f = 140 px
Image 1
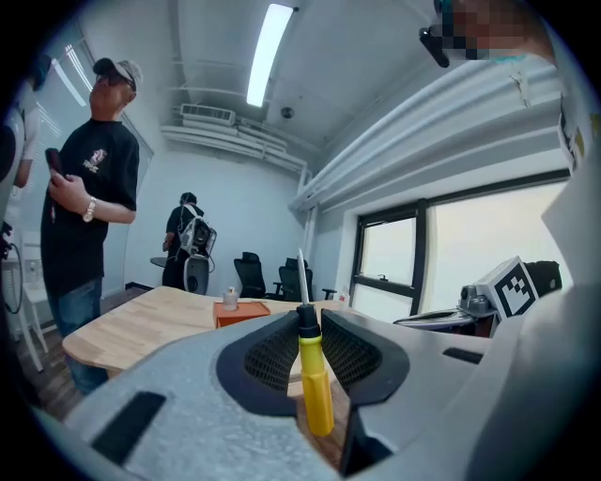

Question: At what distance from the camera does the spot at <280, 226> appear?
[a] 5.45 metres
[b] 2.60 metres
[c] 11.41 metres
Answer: [b] 2.60 metres

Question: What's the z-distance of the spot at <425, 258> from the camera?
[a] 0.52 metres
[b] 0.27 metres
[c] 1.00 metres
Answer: [c] 1.00 metres

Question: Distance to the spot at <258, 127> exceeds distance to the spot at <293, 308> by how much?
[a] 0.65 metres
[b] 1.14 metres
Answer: [b] 1.14 metres

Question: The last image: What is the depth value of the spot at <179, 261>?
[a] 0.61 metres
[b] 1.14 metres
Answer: [b] 1.14 metres

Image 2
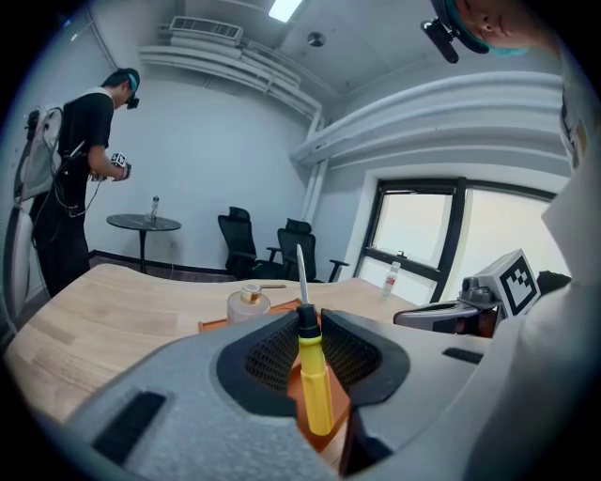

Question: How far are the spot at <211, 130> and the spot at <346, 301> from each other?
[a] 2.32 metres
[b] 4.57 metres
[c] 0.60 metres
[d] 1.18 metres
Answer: [a] 2.32 metres

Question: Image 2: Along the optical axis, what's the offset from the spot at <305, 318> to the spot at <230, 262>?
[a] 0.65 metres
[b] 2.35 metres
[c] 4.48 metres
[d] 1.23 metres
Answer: [d] 1.23 metres

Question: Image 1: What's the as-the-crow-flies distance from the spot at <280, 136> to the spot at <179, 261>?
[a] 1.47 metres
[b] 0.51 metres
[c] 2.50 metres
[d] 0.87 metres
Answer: [c] 2.50 metres

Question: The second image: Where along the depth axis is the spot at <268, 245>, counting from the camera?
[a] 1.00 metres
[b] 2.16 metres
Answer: [b] 2.16 metres

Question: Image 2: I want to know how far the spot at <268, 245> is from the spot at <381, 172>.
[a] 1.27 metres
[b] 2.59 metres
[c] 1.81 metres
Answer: [c] 1.81 metres

